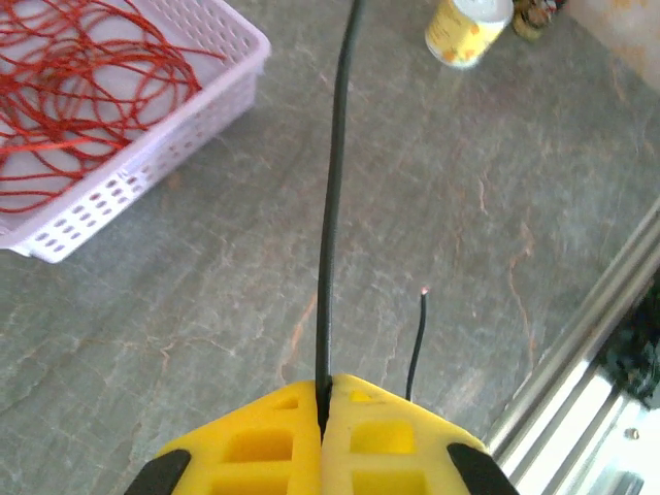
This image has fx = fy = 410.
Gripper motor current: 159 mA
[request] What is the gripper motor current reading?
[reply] The gripper motor current is 159 mA.
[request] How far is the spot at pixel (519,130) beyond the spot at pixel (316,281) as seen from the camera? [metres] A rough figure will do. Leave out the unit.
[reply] 0.10
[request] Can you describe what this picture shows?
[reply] A yellow gripper is holding a black cable above a grey, marble-patterned surface, with a pale purple basket of tangled red cord at the upper left and a yellow and white can near the top right.
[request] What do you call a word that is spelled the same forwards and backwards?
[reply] It is called a palindrome.
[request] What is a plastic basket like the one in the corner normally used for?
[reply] It is normally used for holding and storing small items.
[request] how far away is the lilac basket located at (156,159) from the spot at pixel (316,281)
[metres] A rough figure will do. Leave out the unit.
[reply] 0.17
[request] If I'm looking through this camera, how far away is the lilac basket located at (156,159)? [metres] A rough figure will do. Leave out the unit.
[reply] 0.33
